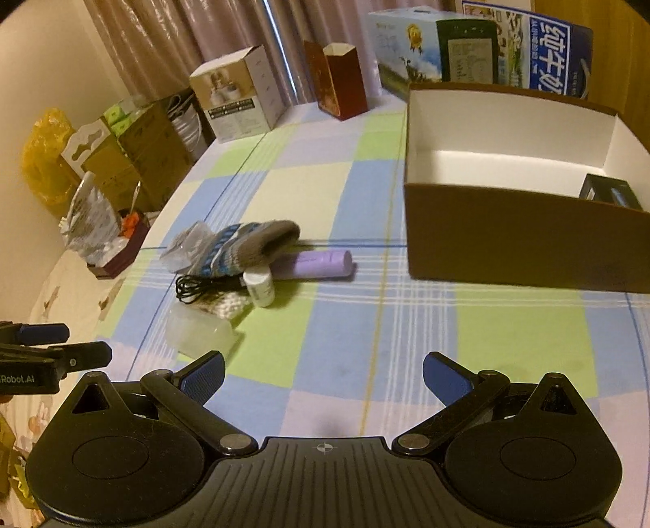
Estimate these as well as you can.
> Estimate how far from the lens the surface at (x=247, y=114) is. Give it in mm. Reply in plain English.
Around 553 millimeters.
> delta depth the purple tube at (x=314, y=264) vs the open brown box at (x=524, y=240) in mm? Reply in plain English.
Just about 104 millimeters.
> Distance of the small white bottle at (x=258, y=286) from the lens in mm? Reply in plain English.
That's 297 millimeters.
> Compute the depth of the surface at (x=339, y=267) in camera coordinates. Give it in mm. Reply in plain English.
That's 311 millimeters.
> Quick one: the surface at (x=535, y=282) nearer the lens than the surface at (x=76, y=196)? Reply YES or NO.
YES
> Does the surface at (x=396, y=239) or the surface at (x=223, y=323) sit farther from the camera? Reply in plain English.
The surface at (x=396, y=239) is the more distant one.
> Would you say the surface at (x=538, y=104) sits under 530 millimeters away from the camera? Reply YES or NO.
YES
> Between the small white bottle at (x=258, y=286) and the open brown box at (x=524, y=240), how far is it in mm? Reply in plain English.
About 251 millimeters.
